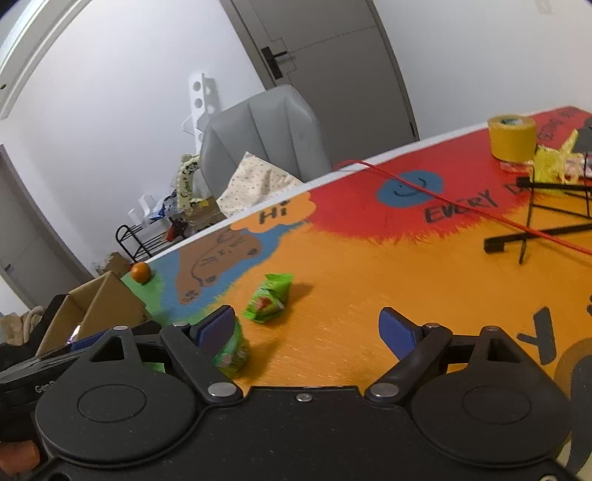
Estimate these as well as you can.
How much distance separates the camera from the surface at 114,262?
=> 216.1cm from the camera.
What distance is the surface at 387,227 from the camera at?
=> 31.5cm, roughly.
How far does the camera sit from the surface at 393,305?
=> About 23.3cm from the camera.
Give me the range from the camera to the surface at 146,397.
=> 4.8cm.
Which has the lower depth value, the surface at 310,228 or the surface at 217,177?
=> The surface at 310,228 is in front.
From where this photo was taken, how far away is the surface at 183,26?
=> Roughly 125.7cm.
